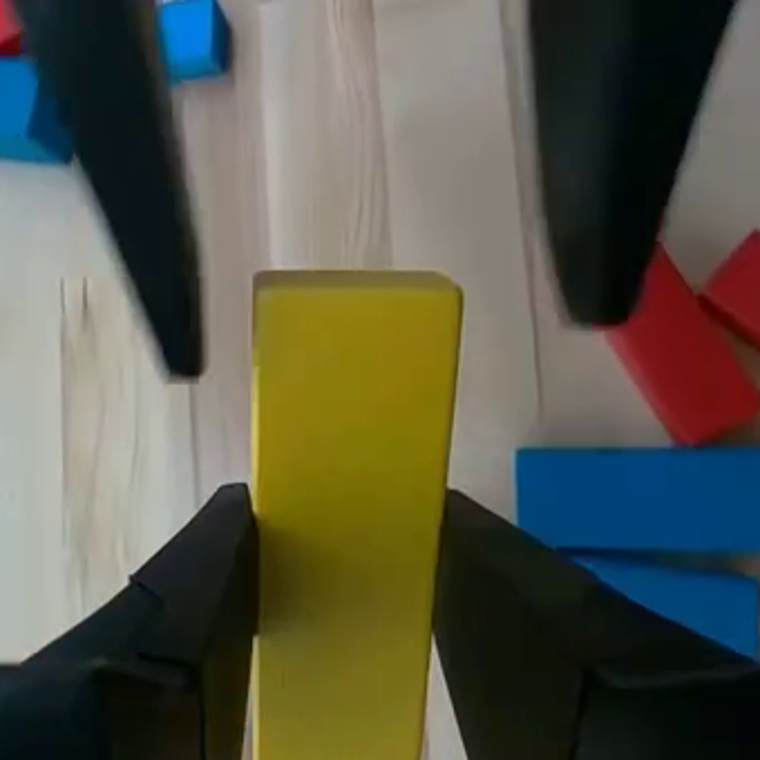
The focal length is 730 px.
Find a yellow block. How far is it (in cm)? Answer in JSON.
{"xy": [356, 329], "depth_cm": 8.7}
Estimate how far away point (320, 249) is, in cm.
26.0
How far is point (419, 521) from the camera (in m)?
0.094
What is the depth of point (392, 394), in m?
0.089
